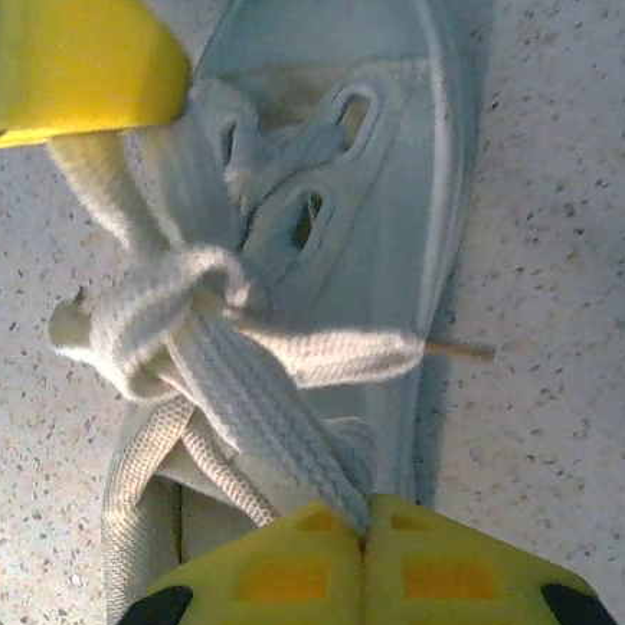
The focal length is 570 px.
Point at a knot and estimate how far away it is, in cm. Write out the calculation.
Pixel: (189, 281)
Endpoints: (88, 363), (249, 283)
Size in pixels = √((249 − 88)² + (363 − 283)²) = 180 px
True size ≈ 3.3 cm
Depth = focal length × true size ÷ size in pixels = 570 × 3.3 ÷ 180 = 10.4 cm
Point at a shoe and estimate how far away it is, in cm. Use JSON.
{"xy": [262, 331], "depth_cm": 10.7}
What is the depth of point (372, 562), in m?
0.069
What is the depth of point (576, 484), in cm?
17.6
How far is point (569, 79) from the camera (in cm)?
18.9
